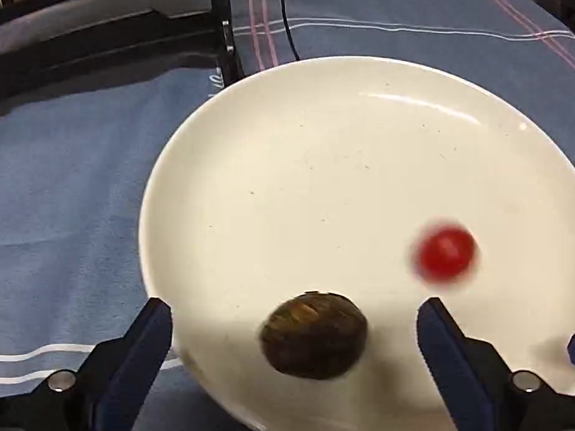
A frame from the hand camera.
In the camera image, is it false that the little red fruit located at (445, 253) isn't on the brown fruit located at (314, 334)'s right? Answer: yes
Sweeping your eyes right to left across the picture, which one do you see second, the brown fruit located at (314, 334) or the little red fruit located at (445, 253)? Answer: the brown fruit
